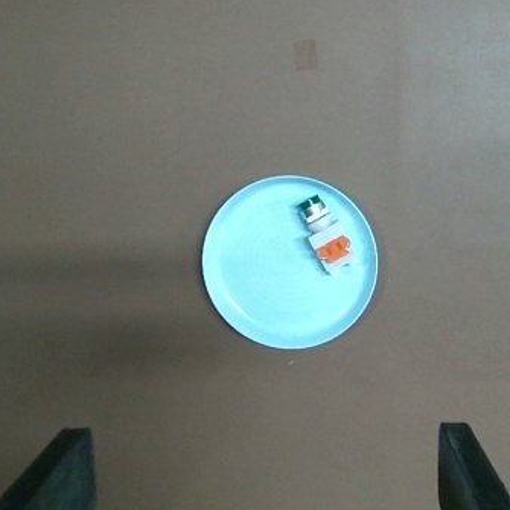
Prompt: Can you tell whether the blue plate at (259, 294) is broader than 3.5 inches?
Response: Yes.

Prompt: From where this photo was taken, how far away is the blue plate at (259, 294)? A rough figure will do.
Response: Around 63 centimetres.

